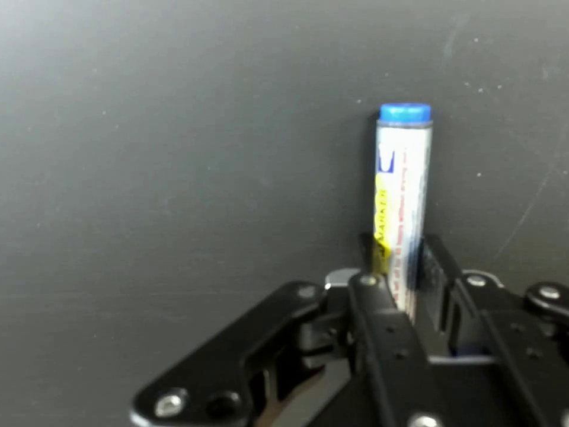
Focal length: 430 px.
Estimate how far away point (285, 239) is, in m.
0.18
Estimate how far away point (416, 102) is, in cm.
16.3
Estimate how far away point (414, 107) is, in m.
0.15
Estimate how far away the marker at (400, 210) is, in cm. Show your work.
Physical size ~ 1.9 cm
Opposite edges: (374, 209), (424, 212)
Size in the image = sqrt((424 - 374)**2 + (212 - 209)**2) = 50 px
Depth = focal length * physical size / size in the image = 430 * 1.9 / 50 = 16.3 cm
